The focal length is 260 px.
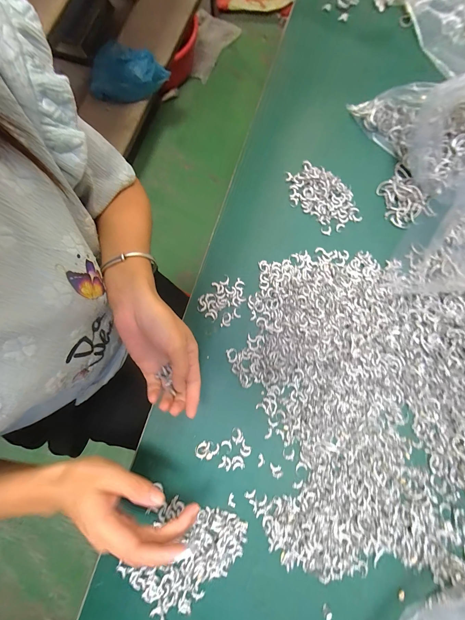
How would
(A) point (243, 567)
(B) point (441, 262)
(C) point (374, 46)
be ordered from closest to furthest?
1. (A) point (243, 567)
2. (B) point (441, 262)
3. (C) point (374, 46)

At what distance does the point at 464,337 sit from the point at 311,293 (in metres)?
0.191

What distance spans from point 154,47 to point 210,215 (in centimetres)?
78.8

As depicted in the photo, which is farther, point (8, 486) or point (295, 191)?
point (295, 191)

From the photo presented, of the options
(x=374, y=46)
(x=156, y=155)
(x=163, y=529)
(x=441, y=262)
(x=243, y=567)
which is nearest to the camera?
(x=163, y=529)

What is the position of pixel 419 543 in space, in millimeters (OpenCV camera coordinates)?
(213, 266, 292)

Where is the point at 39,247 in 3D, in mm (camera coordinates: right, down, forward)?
(-152, -50, 203)

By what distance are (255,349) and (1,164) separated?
291 millimetres

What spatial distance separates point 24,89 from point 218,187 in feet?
3.233

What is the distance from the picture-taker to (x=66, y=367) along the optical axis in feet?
0.827

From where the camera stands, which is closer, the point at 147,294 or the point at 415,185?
the point at 147,294

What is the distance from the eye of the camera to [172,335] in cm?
25.1

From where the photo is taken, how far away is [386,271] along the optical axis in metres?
0.358

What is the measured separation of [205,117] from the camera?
1263 mm

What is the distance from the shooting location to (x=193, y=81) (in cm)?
126.4

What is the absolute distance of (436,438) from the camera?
0.321m

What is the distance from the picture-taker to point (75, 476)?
23.9 centimetres

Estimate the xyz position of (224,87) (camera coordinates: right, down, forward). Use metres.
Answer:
(-0.042, -1.122, 1.294)

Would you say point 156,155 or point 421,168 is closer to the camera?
point 421,168

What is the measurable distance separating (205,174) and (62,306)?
1116mm

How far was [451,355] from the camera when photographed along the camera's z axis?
31.9cm

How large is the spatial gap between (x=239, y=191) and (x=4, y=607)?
1507 mm

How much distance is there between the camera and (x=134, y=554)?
20.6cm
